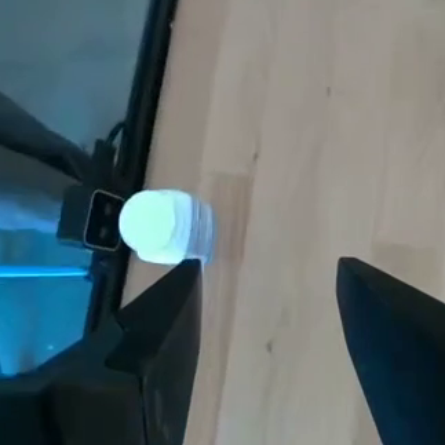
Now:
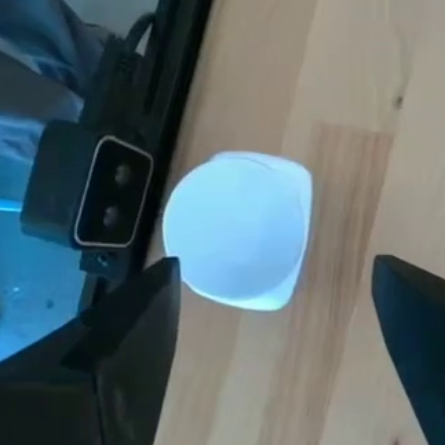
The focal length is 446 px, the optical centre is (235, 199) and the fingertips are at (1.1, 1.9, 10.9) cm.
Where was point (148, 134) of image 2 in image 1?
[123, 189]
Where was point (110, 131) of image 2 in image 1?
[100, 187]
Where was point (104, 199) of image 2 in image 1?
[99, 223]
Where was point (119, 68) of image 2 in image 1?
[105, 155]
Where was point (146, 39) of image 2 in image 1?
[120, 137]
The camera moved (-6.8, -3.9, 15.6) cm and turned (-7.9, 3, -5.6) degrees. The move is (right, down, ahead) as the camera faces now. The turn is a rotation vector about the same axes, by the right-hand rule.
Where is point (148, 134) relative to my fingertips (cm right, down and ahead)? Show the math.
In image 1: (123, 189)
Lens distortion: small
Without the rotation = (123, 189) rotated by (7.9, -3, 5.6) degrees = (101, 114)
Parallax in x = 101 - 148 = -47 px
Pixels from centre = 101 - 235 = -134 px
Depth = (focal length * move right - pixels from centre * move ahead) / parallax = (446 * (-6.8) - (-134) * 15.6) / (-47) = (-3032.8 - (-2090.4)) / (-47) = -942.4 / (-47) = 20.1 cm
Right of the camera = (x - centre x) * depth / focal length = (148 - 235) * 20.1 / 446 = -3.9 cm
Down from the camera = (y - centre y) * depth / focal length = (134 - 199) * 20.1 / 446 = -2.9 cm
From the fingertips = (right, down, depth) - fingertips = (-3.9, -2.9, 20.1) - (1.1, 1.9, 10.9) = (-5.0, -4.8, 9.2) cm
Would closing now pinch that exact spot? no
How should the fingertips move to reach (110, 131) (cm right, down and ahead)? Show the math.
In image 1: (100, 187)
Lens distortion: small
Without the rotation = (100, 187) rotated by (7.9, -3, 5.6) degrees = (77, 109)
Parallax in x = 77 - 110 = -33 px
Pixels from centre = 77 - 235 = -158 px
Depth = (focal length * move right - pixels from centre * move ahead) / parallax = (446 * (-6.8) - (-158) * 15.6) / (-33) = (-3032.8 - (-2464.8)) / (-33) = -568 / (-33) = 17.2 cm
Right of the camera = (x - centre x) * depth / focal length = (110 - 235) * 17.2 / 446 = -4.8 cm
Down from the camera = (y - centre y) * depth / focal length = (131 - 199) * 17.2 / 446 = -2.6 cm
From the fingertips = (right, down, depth) - fingertips = (-4.8, -2.6, 17.2) - (1.1, 1.9, 10.9) = (-5.9, -4.5, 6.3) cm
Would closing now pinch that exact spot? no
